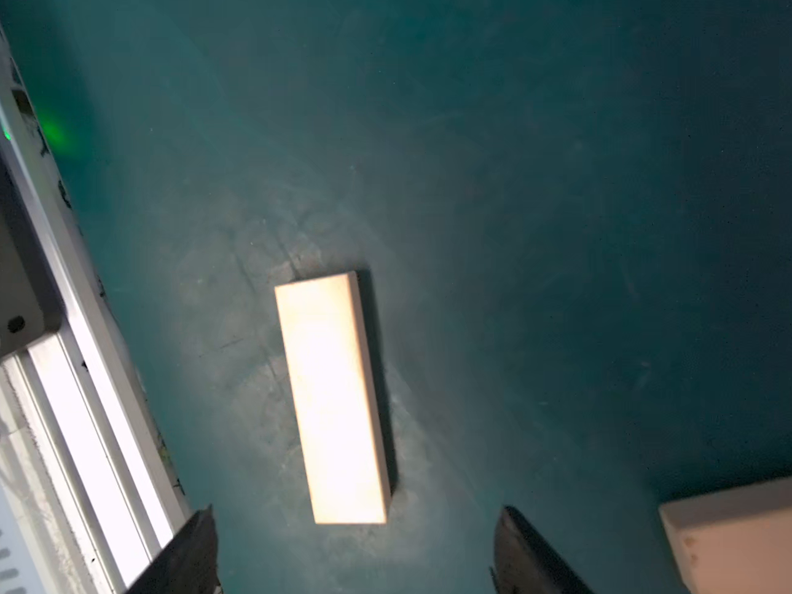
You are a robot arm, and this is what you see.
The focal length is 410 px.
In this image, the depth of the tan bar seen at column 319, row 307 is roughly 15.9 centimeters.
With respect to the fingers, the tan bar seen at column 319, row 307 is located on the left.
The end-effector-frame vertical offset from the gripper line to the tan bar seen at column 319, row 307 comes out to 1.9 centimeters up.
